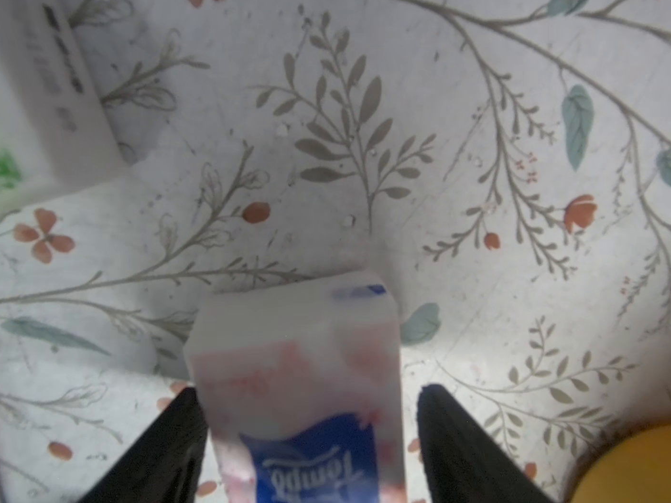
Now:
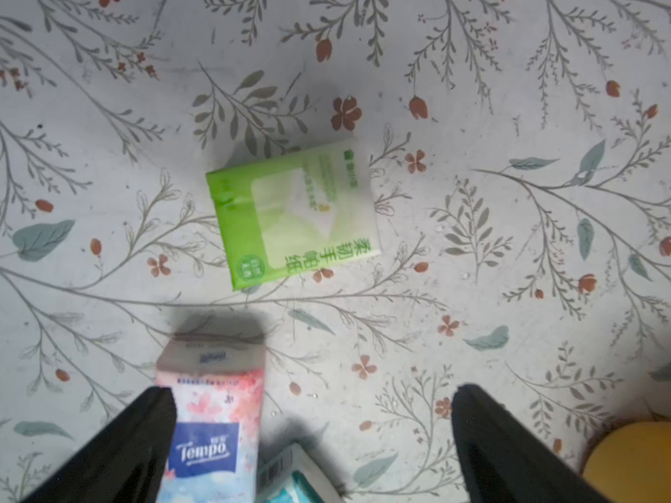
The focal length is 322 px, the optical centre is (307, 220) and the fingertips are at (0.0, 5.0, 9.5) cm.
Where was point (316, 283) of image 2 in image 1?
[44, 266]
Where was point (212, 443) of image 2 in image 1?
out of view
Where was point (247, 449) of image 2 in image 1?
out of view
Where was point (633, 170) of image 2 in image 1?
out of view
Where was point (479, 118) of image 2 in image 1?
out of view
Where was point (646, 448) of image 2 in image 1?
[667, 462]
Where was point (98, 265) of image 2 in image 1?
out of view
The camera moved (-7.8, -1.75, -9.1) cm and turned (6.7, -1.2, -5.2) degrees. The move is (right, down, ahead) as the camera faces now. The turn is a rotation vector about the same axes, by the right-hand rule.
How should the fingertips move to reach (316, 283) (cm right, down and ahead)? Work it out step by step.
Match in image 1: (44, 266)
Lens distortion: small
With the camera's turn undone = (44, 266) rotated by (-6.7, 1.2, 5.2) degrees = (45, 280)
Disparity in x = 45 − 316 = -271 px
Pixels from centre = 45 − 307 = -262 px
Depth = (focal length × move right − pixels from centre × move ahead) ÷ disparity = (322 × (-7.8) − (-262) × (-9.1)) ÷ (-271) = (-2511.6 − 2384.2) ÷ (-271) = -4895.8 ÷ (-271) = 18.1 cm
Right of the camera ≈ 0.5 cm
Down from the camera ≈ 3.3 cm
Offset = (right, down, depth) − fingertips = (0.5, 3.3, 18.1) − (0.0, 5.0, 9.5) = (0.5, -1.7, 8.6) cm
If I closed now, would that point be between the fingertips? no
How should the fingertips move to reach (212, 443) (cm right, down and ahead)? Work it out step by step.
Match in image 1: out of view, so can't triangulate
Estimated depth ≈ 15.6 cm
Right of the camera ≈ -4.6 cm
Down from the camera ≈ 10.1 cm
Offset = (right, down, depth) − fingertips = (-4.6, 10.1, 15.6) − (0.0, 5.0, 9.5) = (-4.6, 5.1, 6.1) cm
If I closed now, would that point be between the fingertips? no
